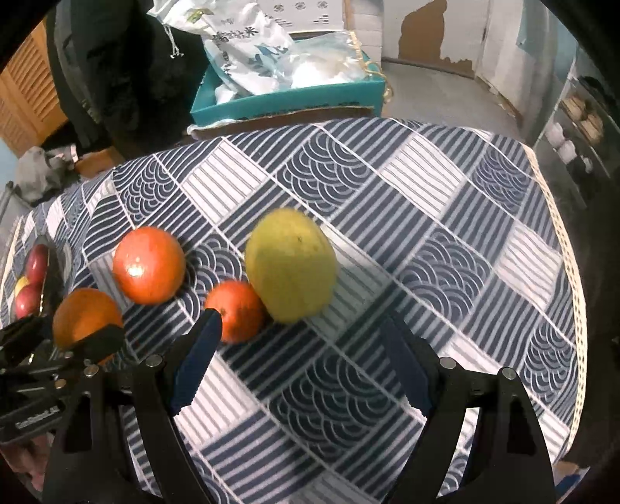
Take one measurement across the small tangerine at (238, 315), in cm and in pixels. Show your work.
Real size ≈ 4.5 cm
Opposite edges: (222, 281), (250, 339)
Apparent size = √((250 - 222)² + (339 - 281)²) = 64 px
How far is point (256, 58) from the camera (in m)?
0.331
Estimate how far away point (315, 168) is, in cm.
22.3
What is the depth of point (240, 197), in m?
0.227
